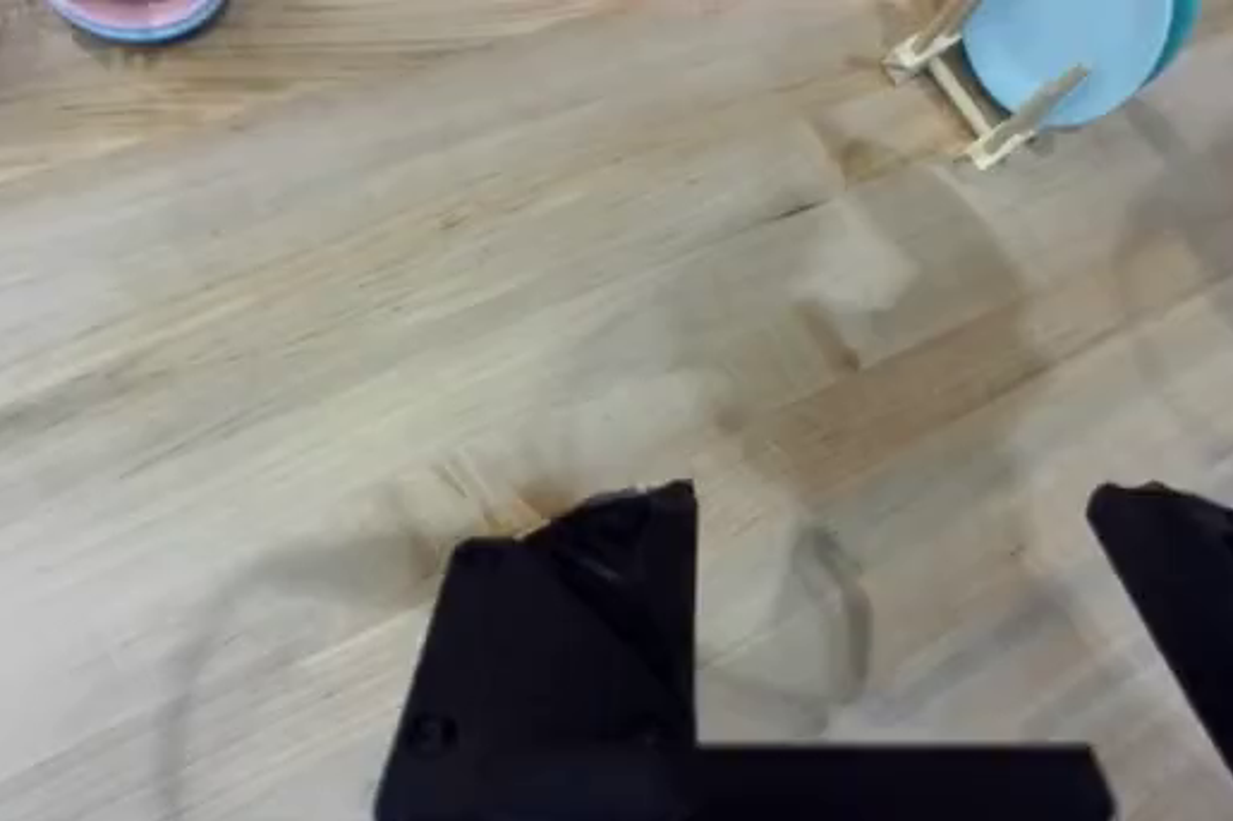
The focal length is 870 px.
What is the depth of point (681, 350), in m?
0.428
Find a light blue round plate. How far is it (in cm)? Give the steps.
Pixel: (1030, 37)
Edges: (970, 63), (1164, 63)
Span in the image = 1164 − 970 = 194 px
True span ≈ 10.3 cm
Depth = focal length × true span / span in the image = 870 × 10.3 / 194 = 46.2 cm
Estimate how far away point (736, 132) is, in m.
0.460
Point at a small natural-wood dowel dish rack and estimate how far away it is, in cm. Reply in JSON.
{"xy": [925, 51], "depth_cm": 48.0}
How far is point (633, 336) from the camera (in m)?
0.423
